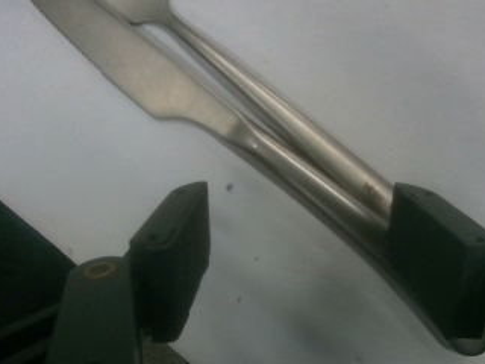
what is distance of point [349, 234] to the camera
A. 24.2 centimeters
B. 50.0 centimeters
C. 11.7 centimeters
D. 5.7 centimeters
C
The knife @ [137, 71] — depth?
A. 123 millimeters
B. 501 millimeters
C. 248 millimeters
A
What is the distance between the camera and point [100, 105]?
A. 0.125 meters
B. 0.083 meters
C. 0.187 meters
A
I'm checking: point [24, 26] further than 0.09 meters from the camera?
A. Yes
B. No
A
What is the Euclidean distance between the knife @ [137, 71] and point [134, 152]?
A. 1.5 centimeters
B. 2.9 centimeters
B
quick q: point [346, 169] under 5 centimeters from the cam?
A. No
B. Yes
A
